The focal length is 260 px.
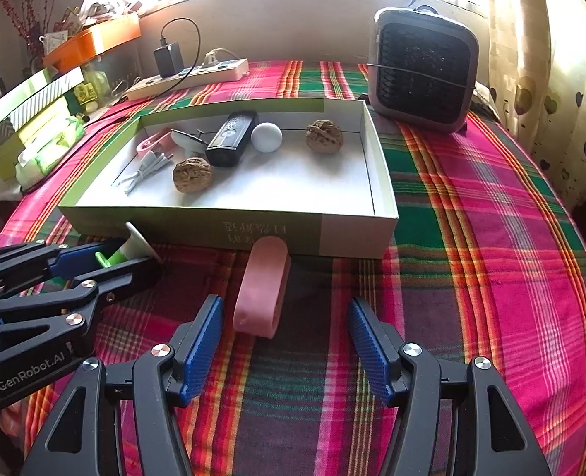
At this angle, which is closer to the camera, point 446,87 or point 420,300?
point 420,300

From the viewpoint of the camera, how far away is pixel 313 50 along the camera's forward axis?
46.0cm

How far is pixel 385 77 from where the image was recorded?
21.0 centimetres

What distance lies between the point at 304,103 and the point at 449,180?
0.473ft

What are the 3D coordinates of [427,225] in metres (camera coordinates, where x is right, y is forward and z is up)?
(0.091, 0.155, 0.008)

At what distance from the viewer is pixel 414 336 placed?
112 mm

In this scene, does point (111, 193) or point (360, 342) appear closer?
point (360, 342)

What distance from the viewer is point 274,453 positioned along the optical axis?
0.267 ft

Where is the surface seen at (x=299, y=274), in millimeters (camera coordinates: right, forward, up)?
(4, 138, -20)

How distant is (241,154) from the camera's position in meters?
0.20

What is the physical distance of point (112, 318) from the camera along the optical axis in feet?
0.40

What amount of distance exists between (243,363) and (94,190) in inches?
7.75

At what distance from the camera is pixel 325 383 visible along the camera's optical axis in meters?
0.10

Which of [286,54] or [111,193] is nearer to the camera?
[111,193]

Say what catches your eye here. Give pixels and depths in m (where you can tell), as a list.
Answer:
- white ball [266,137]: 0.195 m
- grey fan heater [422,70]: 0.185 m
- curtain [555,62]
- pink clip case [263,293]: 0.108 m
- power strip [190,76]: 0.359 m

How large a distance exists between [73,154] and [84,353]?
1.217 feet

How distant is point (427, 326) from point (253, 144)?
0.18 m

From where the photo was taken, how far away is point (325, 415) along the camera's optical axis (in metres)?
0.09
